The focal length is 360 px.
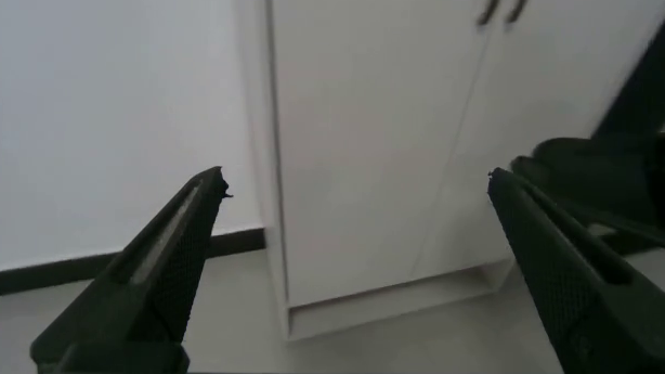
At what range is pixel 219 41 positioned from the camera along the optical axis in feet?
1.970

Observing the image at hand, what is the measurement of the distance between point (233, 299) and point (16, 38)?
23.66 inches

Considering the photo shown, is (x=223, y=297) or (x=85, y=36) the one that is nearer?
(x=85, y=36)

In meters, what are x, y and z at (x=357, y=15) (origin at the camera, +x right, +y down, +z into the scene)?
(0.024, -0.172, 0.357)

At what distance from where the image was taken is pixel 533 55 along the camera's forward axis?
0.464 meters

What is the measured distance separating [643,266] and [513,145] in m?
0.720

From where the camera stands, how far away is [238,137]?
2.348ft

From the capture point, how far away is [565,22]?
0.452 metres

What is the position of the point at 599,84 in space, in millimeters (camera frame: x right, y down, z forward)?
(405, -156, 540)

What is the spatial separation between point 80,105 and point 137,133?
0.095 m

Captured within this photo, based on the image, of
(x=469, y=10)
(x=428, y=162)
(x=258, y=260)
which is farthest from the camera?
(x=258, y=260)

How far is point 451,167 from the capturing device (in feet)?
1.779

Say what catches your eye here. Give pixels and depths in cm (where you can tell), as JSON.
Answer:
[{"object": "cabinet", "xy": [364, 155], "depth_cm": 47.2}, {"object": "black slippers", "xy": [613, 177]}]

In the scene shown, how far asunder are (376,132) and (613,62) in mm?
379

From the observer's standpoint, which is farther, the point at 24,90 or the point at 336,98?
the point at 24,90

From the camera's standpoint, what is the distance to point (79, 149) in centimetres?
63.5

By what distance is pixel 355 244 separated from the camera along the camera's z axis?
58.7cm

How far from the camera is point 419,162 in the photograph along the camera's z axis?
51.2 centimetres
